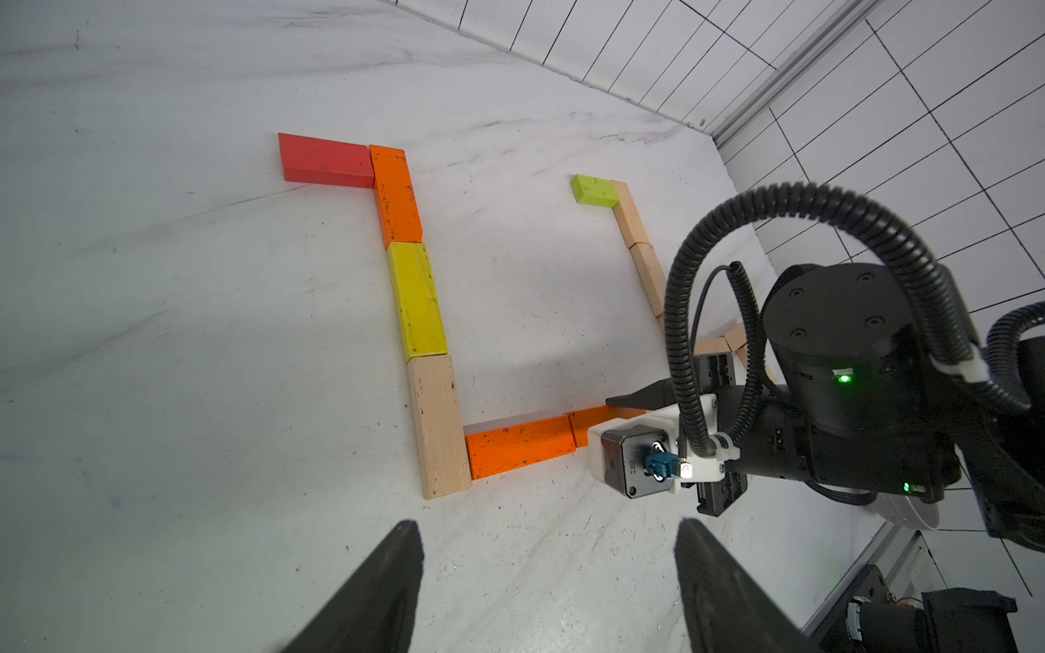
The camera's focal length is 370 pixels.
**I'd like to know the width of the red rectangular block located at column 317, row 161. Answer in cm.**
around 3.3 cm

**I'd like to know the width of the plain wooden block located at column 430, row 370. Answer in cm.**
around 3.1 cm

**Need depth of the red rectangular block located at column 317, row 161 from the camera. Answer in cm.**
around 27.0 cm

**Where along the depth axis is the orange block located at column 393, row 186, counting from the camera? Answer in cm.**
around 29.7 cm

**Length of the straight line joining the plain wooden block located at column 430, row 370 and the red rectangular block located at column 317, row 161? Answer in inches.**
around 6.6 in

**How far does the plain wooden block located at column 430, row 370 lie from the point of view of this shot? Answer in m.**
around 0.260 m

